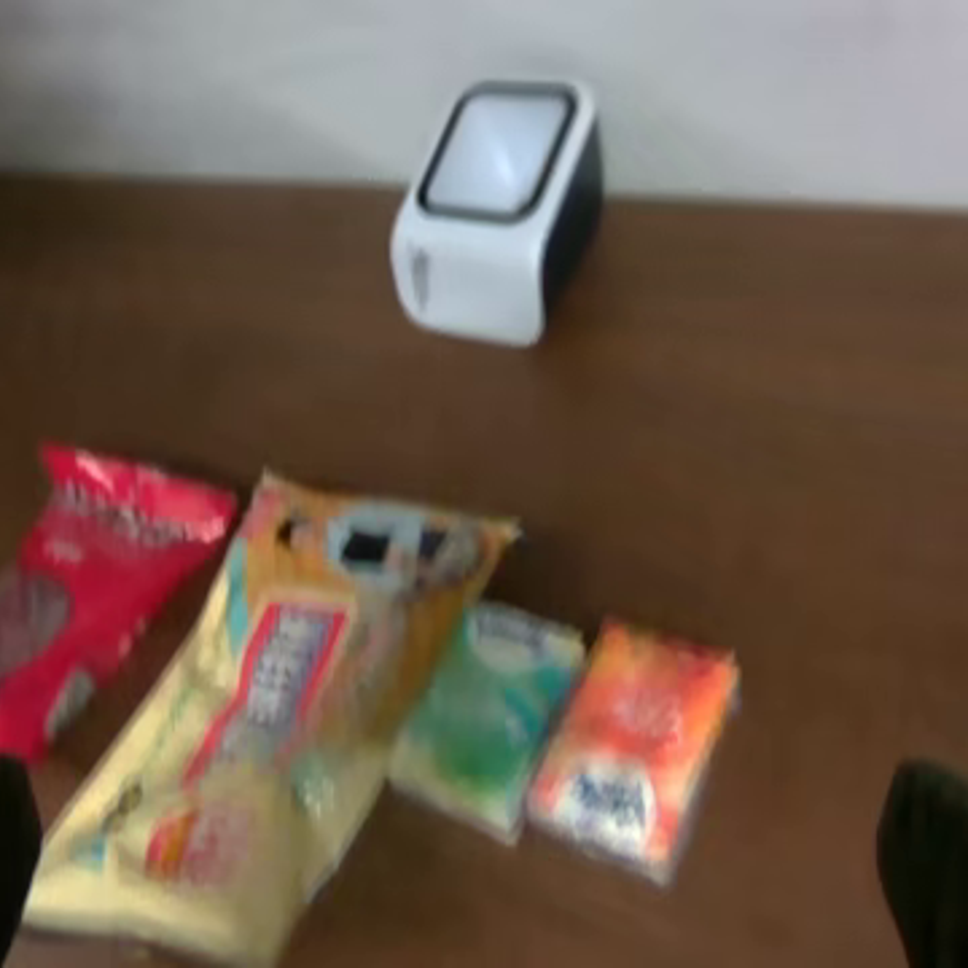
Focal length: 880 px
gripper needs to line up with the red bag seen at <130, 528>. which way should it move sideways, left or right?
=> Left
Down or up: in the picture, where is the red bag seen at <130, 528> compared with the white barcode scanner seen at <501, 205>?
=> Down
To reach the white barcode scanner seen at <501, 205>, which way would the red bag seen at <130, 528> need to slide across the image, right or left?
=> Right
